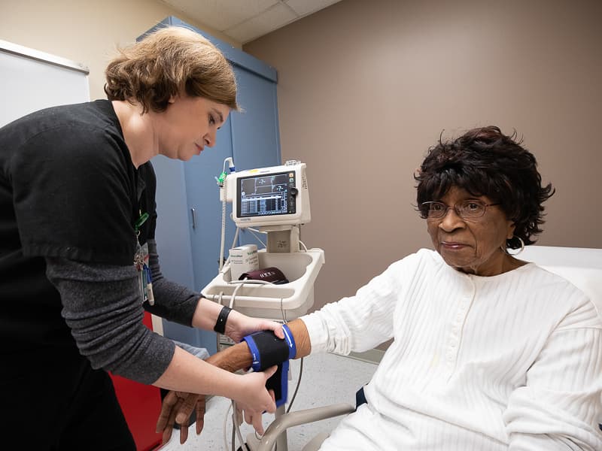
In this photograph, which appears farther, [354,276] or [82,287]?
[354,276]

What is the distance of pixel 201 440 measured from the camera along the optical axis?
1804 mm

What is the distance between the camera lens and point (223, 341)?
118cm

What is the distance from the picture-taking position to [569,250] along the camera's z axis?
1.44 meters

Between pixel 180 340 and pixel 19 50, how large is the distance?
6.02 ft

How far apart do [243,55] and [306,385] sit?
8.17ft

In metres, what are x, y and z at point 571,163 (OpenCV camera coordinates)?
(1.54, -0.35, 1.87)

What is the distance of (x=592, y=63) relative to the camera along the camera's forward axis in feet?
5.83

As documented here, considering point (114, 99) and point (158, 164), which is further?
point (158, 164)

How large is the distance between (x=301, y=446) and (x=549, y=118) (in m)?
2.31

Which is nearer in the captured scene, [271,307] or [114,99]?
[114,99]

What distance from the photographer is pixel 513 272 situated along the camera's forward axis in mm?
910

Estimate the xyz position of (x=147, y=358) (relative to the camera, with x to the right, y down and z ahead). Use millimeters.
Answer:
(-292, 254, 624)

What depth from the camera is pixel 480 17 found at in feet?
6.69

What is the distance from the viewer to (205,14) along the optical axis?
260 centimetres

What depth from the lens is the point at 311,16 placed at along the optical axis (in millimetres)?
2686

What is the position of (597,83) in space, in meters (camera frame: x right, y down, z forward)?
(1.60, -0.77, 1.78)

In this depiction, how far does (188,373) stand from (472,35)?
2.44 m

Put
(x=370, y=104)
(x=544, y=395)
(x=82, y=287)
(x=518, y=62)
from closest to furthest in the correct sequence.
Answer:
(x=82, y=287), (x=544, y=395), (x=518, y=62), (x=370, y=104)

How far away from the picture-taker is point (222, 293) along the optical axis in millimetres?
1241

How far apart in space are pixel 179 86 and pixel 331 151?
2053mm

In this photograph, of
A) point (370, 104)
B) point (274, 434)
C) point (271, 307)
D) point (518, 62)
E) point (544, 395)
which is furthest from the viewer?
point (370, 104)

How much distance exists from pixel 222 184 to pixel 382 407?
1.09 m
